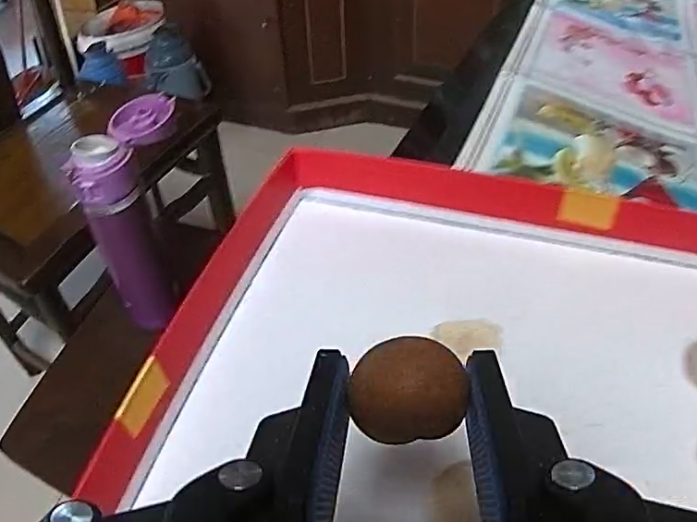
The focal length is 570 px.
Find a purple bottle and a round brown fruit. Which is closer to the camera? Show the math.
Purple bottle: at (101, 167), depth ≈ 41.6 cm
Round brown fruit: at (409, 384), depth ≈ 10.5 cm
Depths: 10.5 < 41.6
Answer: round brown fruit
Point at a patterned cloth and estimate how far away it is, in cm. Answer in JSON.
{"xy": [641, 84], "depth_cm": 39.4}
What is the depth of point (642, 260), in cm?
24.0
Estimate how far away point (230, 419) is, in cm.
18.0
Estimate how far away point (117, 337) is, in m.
0.54
